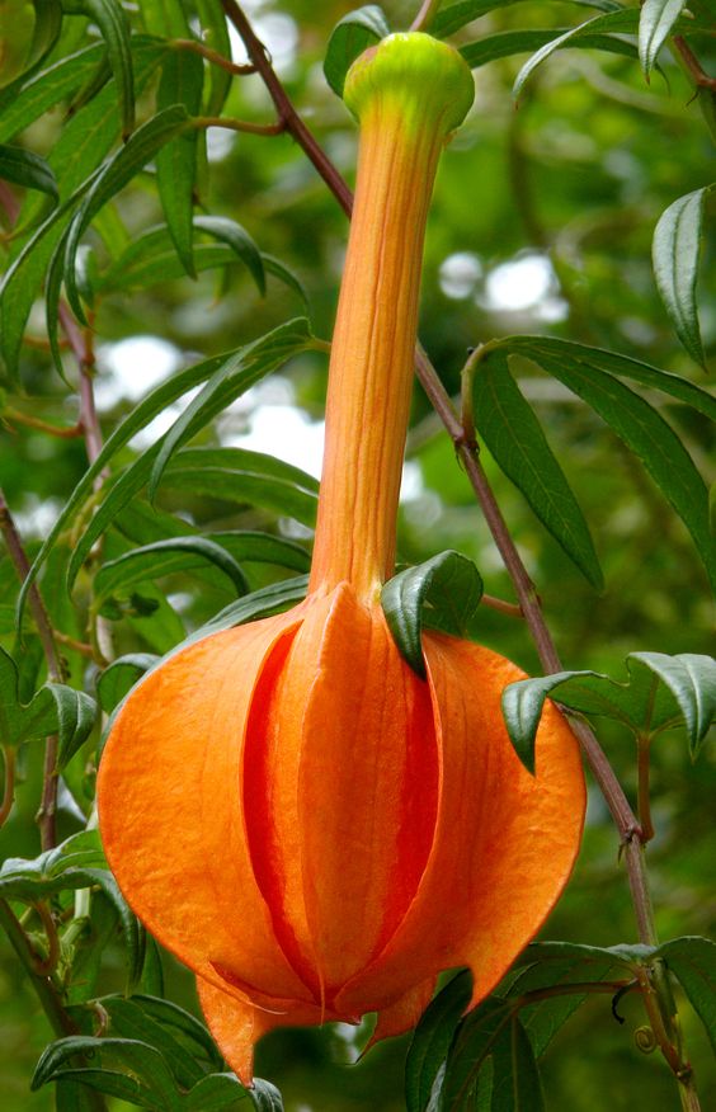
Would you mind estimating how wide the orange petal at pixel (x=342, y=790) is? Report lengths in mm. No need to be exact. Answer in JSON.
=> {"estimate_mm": 25}
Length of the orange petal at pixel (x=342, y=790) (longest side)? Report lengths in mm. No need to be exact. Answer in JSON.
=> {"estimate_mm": 54}
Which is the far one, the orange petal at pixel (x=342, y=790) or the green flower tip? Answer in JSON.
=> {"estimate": "green flower tip"}
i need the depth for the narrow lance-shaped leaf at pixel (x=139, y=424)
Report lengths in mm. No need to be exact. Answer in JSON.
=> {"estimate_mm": 366}
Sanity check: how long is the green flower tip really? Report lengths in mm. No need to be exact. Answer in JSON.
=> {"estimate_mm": 20}
